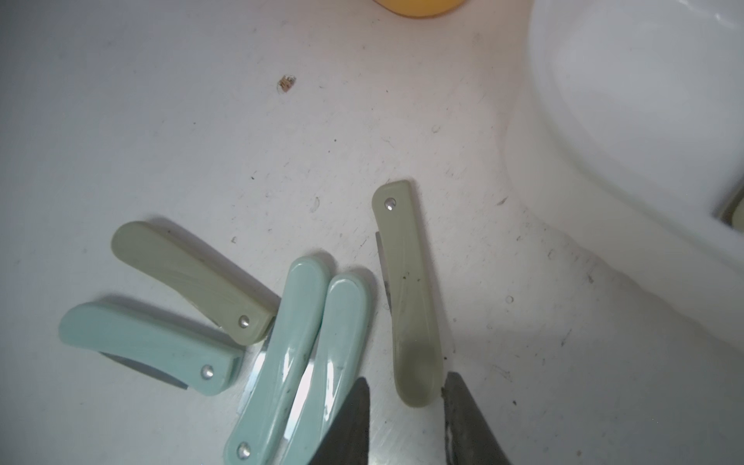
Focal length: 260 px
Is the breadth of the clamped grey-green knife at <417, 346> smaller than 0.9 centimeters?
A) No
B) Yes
A)
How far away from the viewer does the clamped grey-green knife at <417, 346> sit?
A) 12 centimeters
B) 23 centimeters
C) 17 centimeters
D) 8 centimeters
A)
